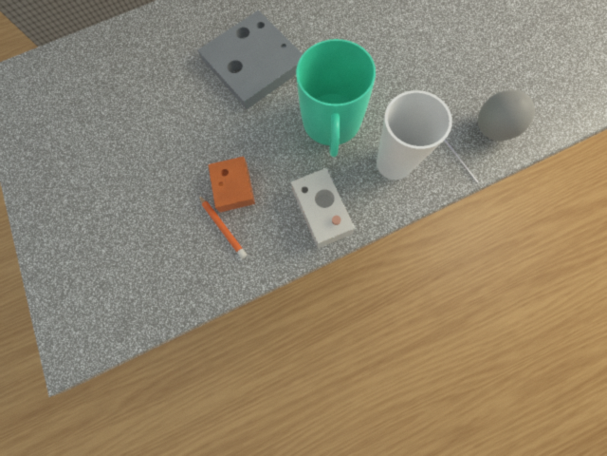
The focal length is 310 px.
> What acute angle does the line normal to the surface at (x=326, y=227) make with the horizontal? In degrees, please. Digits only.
89
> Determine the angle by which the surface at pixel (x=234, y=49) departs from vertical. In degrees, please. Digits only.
90
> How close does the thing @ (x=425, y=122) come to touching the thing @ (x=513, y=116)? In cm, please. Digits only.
9.4
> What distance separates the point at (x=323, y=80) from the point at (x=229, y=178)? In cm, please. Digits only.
20.1
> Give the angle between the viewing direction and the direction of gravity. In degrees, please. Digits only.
15
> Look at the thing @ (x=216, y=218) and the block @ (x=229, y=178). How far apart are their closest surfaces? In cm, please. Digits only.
0.5
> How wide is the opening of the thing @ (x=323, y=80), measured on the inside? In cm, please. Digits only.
9.3
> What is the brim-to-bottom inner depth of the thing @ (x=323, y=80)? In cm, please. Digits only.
9.6
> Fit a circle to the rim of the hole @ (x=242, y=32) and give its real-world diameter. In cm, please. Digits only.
2.3
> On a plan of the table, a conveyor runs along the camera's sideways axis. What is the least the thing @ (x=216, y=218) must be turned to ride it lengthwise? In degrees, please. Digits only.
52
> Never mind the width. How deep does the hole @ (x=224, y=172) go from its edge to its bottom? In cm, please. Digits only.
0.8
